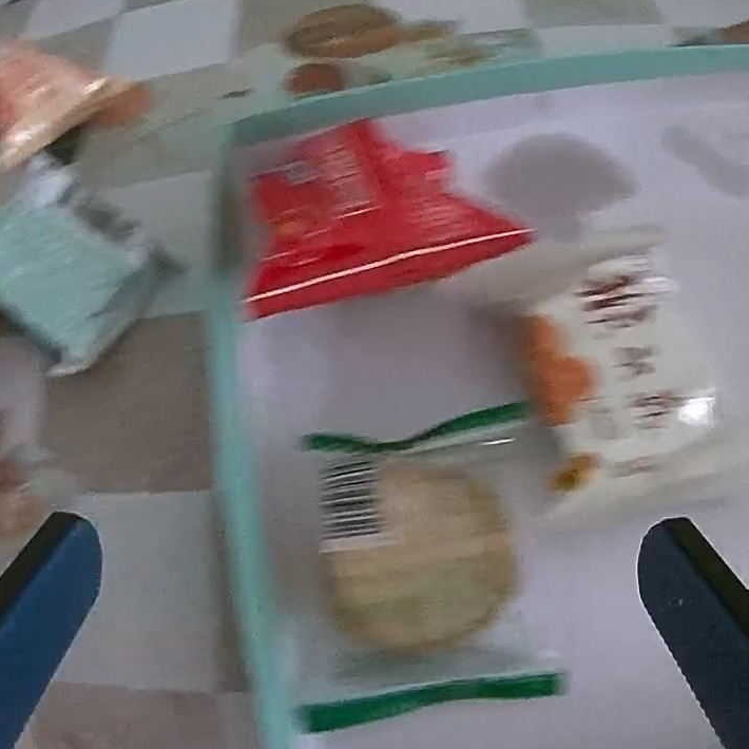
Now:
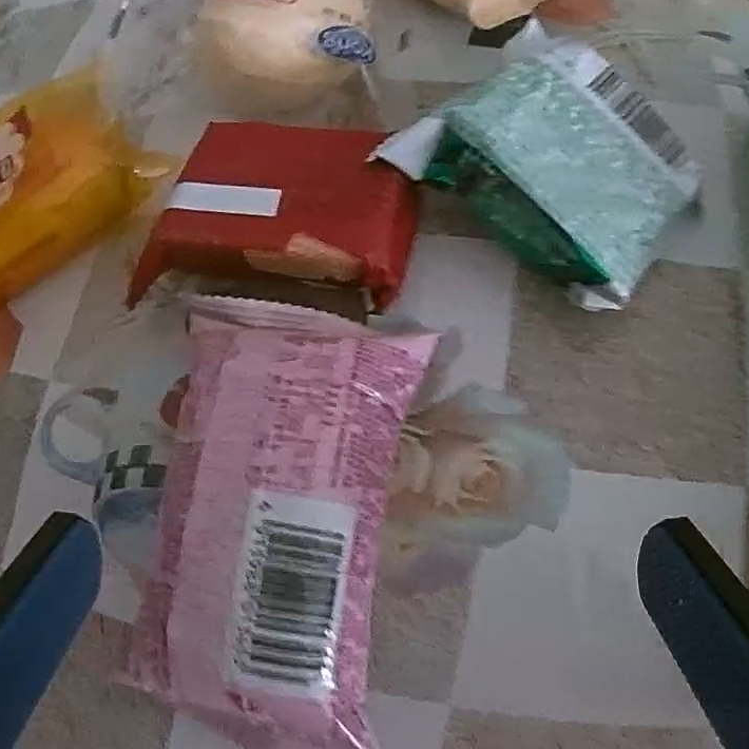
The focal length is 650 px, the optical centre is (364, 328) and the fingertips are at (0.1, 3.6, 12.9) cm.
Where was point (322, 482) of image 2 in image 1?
out of view
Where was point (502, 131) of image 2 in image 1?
out of view
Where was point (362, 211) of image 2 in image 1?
out of view
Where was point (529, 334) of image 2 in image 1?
[58, 398]
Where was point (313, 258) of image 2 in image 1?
out of view
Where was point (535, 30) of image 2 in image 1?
[38, 162]
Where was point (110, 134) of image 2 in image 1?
out of view
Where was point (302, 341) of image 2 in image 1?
out of view
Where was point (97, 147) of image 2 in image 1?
out of view
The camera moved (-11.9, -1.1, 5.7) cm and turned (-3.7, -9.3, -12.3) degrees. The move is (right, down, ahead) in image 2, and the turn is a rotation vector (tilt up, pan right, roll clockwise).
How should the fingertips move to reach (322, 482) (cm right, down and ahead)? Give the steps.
Same point in image 1: out of view, so can't triangulate
Depth by eye: about 12.5 cm
Right of the camera = (x - centre x) * depth / focal length = (322 - 364) * 12.5 / 650 = -0.8 cm
Down from the camera = (y - centre y) * depth / focal length = (482 - 328) * 12.5 / 650 = 3.0 cm
From the fingertips = (right, down, depth) - fingertips = (-0.8, 3.0, 12.5) - (0.1, 3.6, 12.9) = (-0.9, -0.6, -0.4) cm
Between the fingers? yes
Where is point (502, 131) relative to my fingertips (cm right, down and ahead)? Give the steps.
Same point in image 1: out of view, so can't triangulate
Depth by eye: about 14.8 cm
Right of the camera: about 3.3 cm
Down from the camera: about -4.7 cm
From the fingertips = (right, down, depth) - fingertips = (3.3, -4.7, 14.8) - (0.1, 3.6, 12.9) = (3.2, -8.3, 1.9) cm
Between the fingers? no
